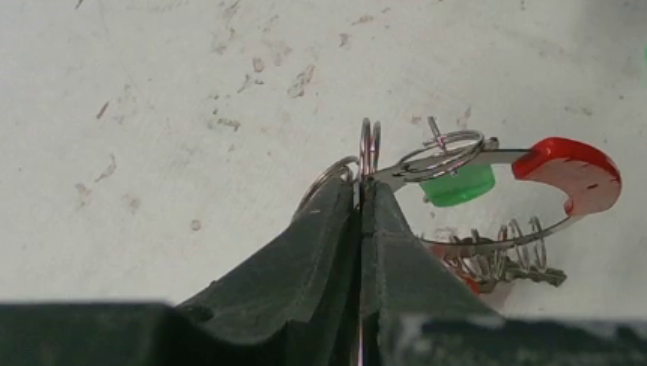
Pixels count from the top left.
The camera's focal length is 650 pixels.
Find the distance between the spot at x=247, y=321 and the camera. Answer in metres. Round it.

0.07 metres

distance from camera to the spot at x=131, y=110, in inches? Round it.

17 inches

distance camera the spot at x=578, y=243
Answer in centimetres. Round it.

30 centimetres

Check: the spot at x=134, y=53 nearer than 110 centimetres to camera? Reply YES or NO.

YES

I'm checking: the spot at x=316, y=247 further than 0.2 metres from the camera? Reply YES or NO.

NO

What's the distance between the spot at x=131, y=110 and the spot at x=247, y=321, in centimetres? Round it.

37 centimetres

